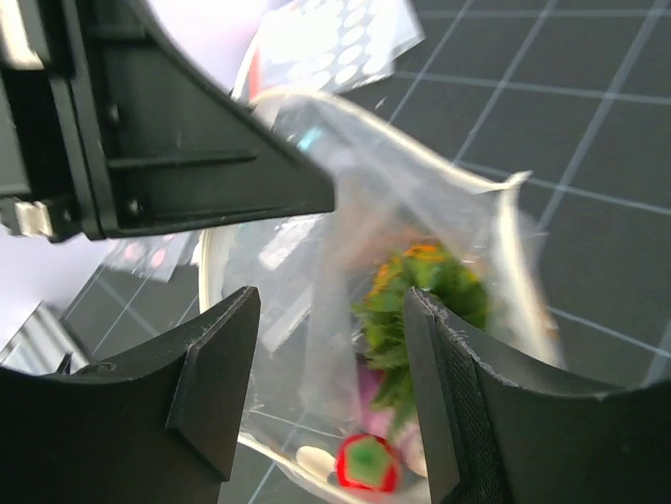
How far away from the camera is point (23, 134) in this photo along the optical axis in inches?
4.28

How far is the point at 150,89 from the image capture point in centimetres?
13.3

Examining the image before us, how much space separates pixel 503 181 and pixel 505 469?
0.358m

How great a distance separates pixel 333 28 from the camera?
0.620 meters

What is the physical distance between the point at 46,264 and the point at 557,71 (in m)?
0.724

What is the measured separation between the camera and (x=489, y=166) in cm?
40.0

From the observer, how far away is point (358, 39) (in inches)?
22.86

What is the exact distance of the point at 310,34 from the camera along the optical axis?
25.09 inches

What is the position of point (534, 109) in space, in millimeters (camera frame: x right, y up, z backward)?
(197, 142, -408)

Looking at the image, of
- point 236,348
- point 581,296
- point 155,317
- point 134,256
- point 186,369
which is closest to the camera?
point 186,369

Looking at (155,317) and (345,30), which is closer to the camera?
(155,317)

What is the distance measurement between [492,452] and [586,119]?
1.311 ft

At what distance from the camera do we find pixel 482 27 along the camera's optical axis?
1.612ft

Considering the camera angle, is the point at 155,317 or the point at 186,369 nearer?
the point at 186,369

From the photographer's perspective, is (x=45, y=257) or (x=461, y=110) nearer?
(x=461, y=110)

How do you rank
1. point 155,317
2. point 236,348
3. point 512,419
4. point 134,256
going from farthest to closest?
point 134,256 > point 155,317 > point 236,348 > point 512,419

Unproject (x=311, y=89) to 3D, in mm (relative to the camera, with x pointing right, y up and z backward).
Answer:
(-35, 226, -573)

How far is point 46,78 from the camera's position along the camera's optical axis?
115 millimetres

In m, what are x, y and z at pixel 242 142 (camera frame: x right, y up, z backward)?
(-0.033, 0.039, -0.145)

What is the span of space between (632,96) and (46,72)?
44.3 centimetres

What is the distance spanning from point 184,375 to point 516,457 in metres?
0.063

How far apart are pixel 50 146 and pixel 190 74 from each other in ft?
0.153

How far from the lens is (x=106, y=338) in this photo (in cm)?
52.7
